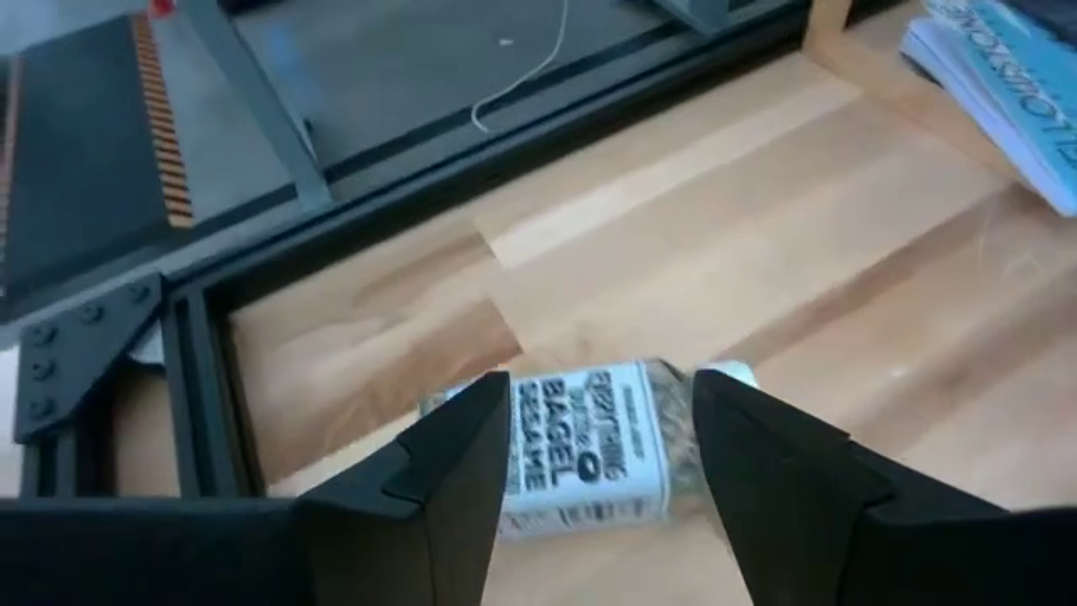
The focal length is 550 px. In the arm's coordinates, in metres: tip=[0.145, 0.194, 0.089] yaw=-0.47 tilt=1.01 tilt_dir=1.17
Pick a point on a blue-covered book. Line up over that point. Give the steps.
Blue-covered book: pixel (988, 44)
Spot straight below the gripper: (606, 507)
Offset right in the picture ≈ 0.212 m
Offset up in the picture ≈ 0.223 m
Picture right, in the arm's axes = (cos(yaw), sin(yaw)) = (cos(-0.47), sin(-0.47)) = (0.892, -0.453)
Picture up, in the arm's axes = (-sin(yaw), cos(yaw)) = (0.453, 0.892)
Move = offset right × picture right + offset up × picture up = 0.212 × (0.892, -0.453) + 0.223 × (0.453, 0.892) = (0.290, 0.103) m
Goal = tip + move = (0.145, 0.194) + (0.290, 0.103) = (0.435, 0.297) m
Distance to move = √(0.290² + 0.103²) = 0.308 m
Lined up before moving (within 0.02 m)? 0.308 ≥ 0.02, so no
